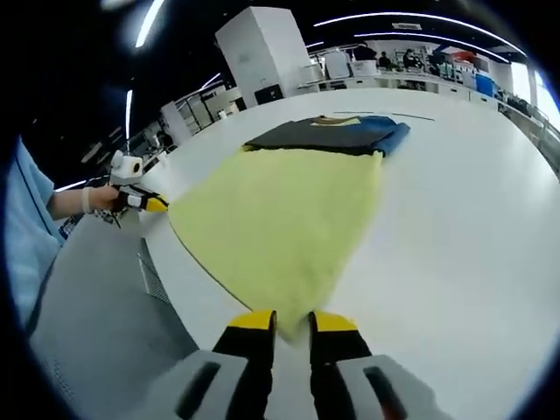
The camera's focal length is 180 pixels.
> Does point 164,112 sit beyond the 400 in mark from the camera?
No.
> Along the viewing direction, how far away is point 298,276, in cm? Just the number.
13.9
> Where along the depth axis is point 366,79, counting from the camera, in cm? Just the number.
152.4
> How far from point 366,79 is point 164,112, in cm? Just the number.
543.5
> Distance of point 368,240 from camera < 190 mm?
Yes.
